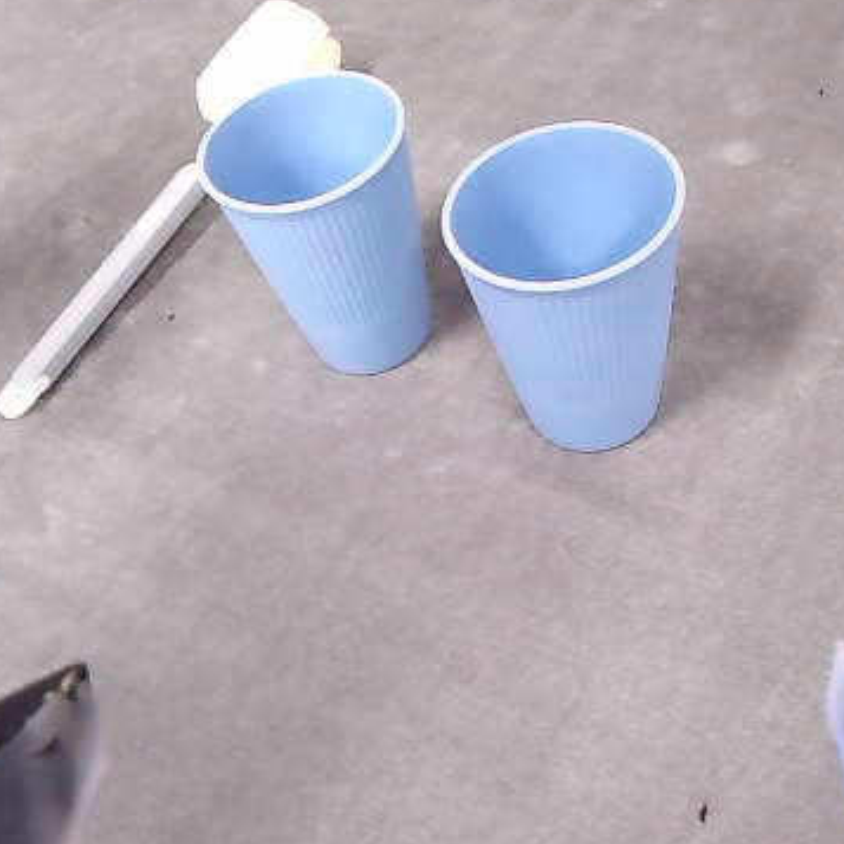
Q1. How far does the TCP still need to travel forward to reach the level of the cup at (561, 223)? A rough figure will do. Tell me briefly.
A1. About 12 in.

Q2. I want to point straight at the cup at (561, 223). In my camera view, up or down? Tell me briefly.
A2. Should be up.

